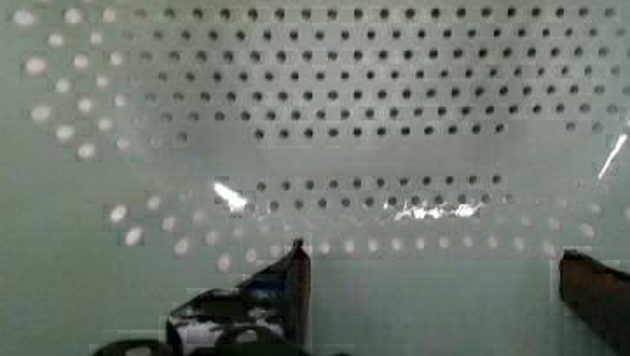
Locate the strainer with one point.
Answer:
(342, 98)

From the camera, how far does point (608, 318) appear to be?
0.475ft

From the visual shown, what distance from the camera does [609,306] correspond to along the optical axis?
0.144 m

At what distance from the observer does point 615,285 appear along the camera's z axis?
0.141 meters

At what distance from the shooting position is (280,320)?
0.114m

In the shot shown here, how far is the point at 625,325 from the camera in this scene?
13.6 cm
